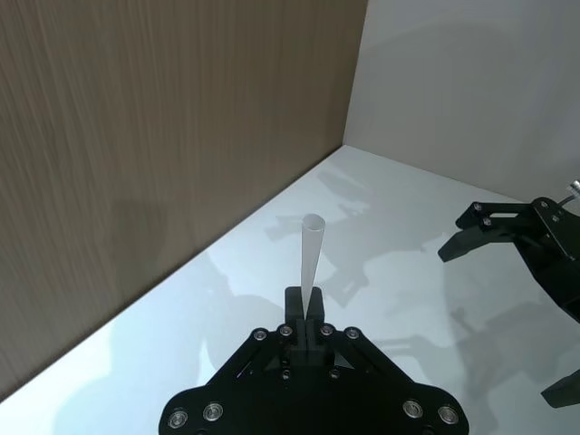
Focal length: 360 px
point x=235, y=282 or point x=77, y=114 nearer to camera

point x=77, y=114

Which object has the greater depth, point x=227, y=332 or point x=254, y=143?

point x=254, y=143

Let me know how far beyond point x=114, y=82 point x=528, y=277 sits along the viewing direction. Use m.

0.20 metres

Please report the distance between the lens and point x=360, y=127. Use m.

0.74 metres

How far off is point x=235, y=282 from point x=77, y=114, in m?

0.24 metres

